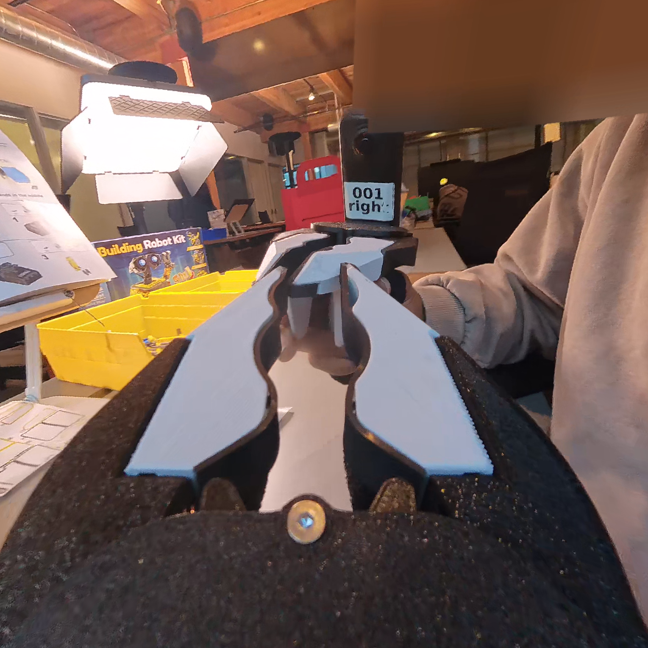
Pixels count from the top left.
Please tell me the depth of the surface at [240, 334] as seen from the camera. [inches] Leave out the unit. Answer: 3.8
Determine the additional camera distance of the surface at [11, 495] over the surface at [341, 355]. [inches] Leave out the unit. Answer: 3.3
I want to know how far the surface at [120, 110] is from the surface at [11, 495]. [inches] Leave out the unit. Answer: 20.0
I'd like the distance from the camera to the surface at [120, 110]. [inches] Leave out the unit. Answer: 19.1
Looking at this photo, what's the depth of the surface at [577, 300]? [inches] Leave out the unit. Answer: 10.6
